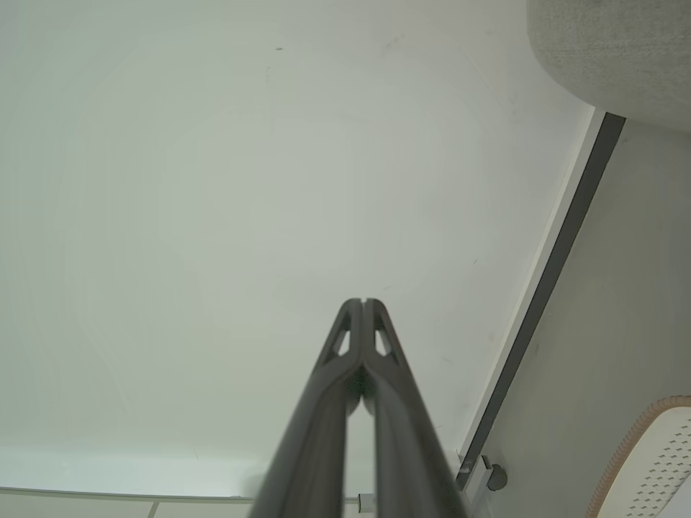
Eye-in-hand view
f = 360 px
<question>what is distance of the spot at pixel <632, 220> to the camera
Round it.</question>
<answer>0.56 metres</answer>
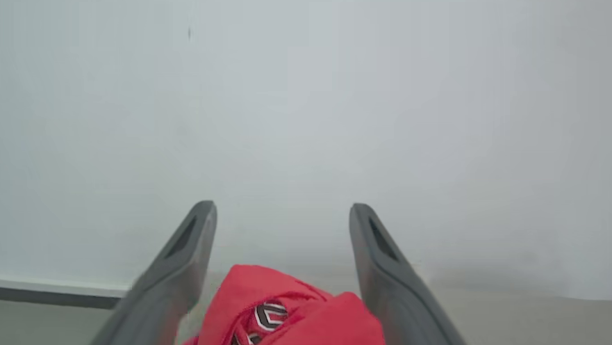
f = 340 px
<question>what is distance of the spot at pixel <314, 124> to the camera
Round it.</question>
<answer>0.57 metres</answer>
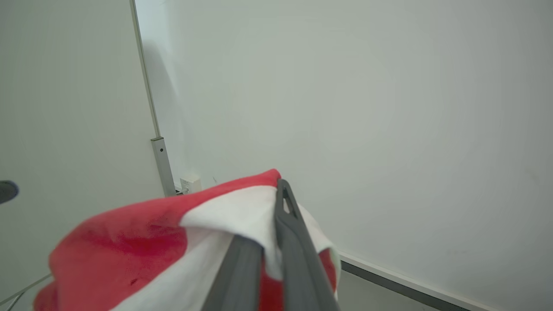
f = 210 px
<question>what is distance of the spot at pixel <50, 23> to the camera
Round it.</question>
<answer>0.46 metres</answer>
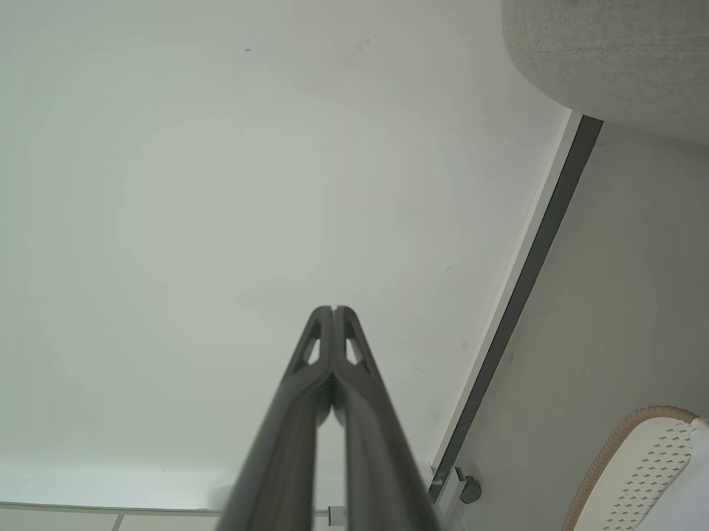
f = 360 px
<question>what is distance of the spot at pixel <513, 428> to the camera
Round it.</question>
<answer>0.79 metres</answer>
